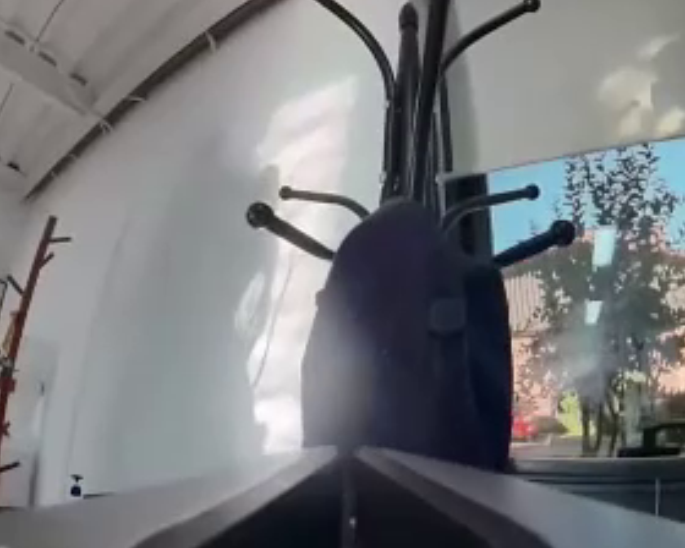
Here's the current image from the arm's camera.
The estimated depth of pixel x=485, y=294 from the camera is 19.0 centimetres.
Out of pixel x=348, y=79 and pixel x=311, y=262, closest to the camera is pixel x=311, y=262.
In this image, the depth of pixel x=152, y=250 is roughly 109.3 centimetres.
Measured in 3D, the distance from pixel x=152, y=250 to pixel x=485, y=294 is 113.1 centimetres.
Pixel x=571, y=382 and pixel x=123, y=50 sit about 238.6 centimetres from each other.
Pixel x=59, y=64 lies at roughly 172.5 centimetres from the camera.
Measured from the camera, the farther of pixel x=123, y=50 and pixel x=571, y=382 is pixel x=123, y=50.
